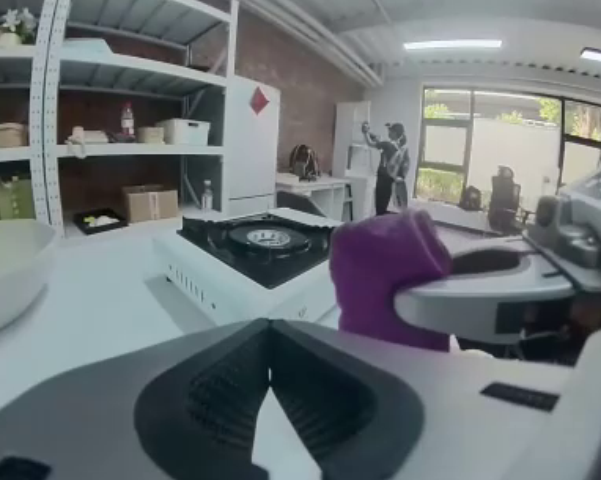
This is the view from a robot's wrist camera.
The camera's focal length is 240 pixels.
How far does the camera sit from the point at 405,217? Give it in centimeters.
14.8 cm.

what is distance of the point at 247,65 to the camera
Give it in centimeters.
200.3 cm.

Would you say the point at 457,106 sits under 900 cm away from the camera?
Yes.

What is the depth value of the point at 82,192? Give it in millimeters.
1183 mm.

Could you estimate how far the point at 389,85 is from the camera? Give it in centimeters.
412.7 cm.

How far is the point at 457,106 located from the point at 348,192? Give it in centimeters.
286.1 cm.

